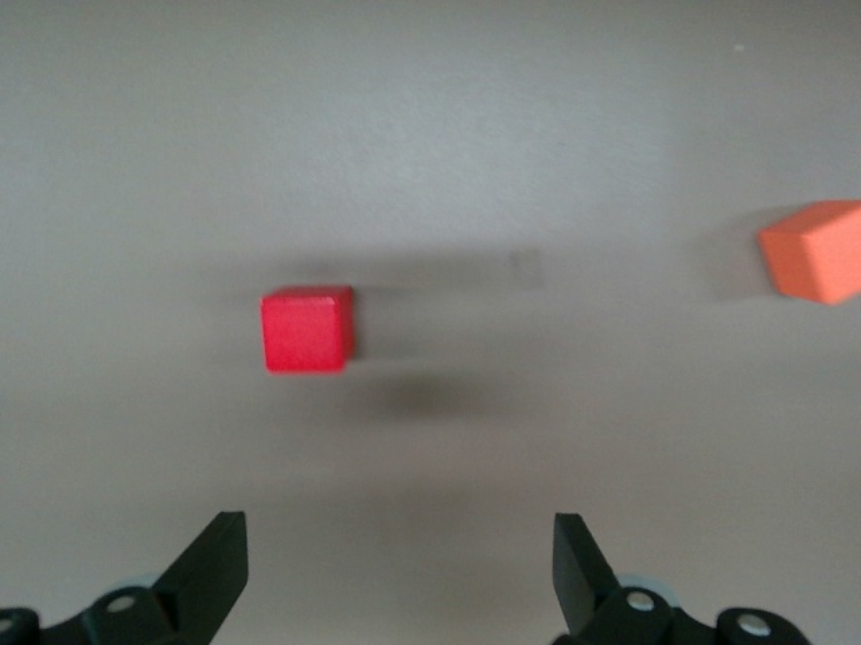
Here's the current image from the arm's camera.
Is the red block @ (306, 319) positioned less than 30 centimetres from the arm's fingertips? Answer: Yes
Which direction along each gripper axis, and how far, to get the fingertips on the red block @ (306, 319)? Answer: 7.0 centimetres to the left, 5.4 centimetres up and 16.7 centimetres forward
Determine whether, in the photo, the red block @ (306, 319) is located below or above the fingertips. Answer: Above
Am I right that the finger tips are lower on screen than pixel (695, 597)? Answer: No
